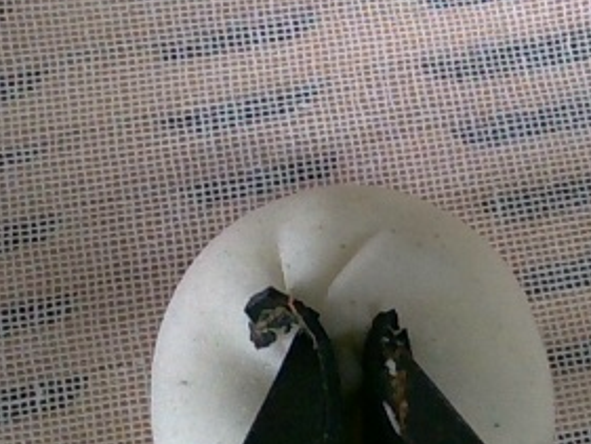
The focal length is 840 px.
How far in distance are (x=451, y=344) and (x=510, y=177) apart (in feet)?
0.187

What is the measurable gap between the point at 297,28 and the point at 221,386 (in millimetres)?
72

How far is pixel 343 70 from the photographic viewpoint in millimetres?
146

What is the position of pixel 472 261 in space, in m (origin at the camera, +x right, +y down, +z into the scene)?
(0.021, 0.005, 0.103)

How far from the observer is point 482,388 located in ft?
0.320

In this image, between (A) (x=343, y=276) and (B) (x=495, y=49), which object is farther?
(B) (x=495, y=49)

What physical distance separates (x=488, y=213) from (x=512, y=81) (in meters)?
0.024

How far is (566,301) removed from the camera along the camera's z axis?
0.143 m

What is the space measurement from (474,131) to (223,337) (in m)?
0.069

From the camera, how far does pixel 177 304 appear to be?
10.5cm

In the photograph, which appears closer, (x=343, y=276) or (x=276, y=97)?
(x=343, y=276)

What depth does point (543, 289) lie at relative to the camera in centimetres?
14.3

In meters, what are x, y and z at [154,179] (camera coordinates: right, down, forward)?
(-0.024, -0.007, 0.140)

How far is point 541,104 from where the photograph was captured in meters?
0.149

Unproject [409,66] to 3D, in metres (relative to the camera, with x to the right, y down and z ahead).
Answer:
(0.020, -0.027, 0.147)

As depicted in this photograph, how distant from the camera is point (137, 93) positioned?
0.461 ft

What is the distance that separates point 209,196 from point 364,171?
27mm

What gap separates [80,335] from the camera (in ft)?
0.437

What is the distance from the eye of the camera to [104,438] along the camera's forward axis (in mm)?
131
